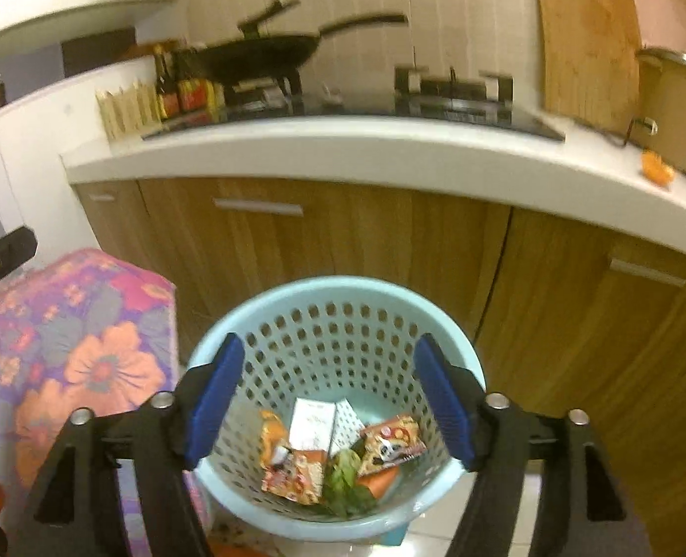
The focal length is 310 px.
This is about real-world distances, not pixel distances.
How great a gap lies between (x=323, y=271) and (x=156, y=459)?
1.193 ft

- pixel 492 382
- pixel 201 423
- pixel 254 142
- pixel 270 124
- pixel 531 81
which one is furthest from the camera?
pixel 531 81

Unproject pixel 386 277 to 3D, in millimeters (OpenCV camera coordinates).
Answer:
(54, -2, 378)

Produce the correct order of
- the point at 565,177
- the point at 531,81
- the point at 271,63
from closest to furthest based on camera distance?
the point at 565,177 < the point at 271,63 < the point at 531,81

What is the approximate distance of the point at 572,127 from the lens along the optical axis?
1.174ft

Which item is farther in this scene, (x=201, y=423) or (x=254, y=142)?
(x=254, y=142)

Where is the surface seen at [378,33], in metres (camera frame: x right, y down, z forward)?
(0.102, -0.650, 0.617)

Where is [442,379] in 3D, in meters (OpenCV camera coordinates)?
(0.032, 0.032, 0.091)

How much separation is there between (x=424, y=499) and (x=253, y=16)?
1.15 meters

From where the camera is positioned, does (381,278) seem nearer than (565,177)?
No

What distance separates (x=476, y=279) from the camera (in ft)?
1.08

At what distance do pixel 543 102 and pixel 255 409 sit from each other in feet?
2.98

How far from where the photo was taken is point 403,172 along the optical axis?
0.27 metres

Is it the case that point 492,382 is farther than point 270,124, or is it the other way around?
point 492,382

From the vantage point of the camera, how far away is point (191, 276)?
0.56 m

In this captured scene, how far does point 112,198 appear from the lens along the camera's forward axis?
0.52 metres

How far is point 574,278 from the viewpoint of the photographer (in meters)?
0.27

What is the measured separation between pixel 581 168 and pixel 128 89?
100.7 cm

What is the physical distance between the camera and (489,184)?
0.797ft

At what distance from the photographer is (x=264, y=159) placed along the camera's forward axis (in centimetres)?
31.8

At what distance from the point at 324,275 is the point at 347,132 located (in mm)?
203

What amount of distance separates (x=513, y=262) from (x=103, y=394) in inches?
15.89

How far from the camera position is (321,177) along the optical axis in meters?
0.31
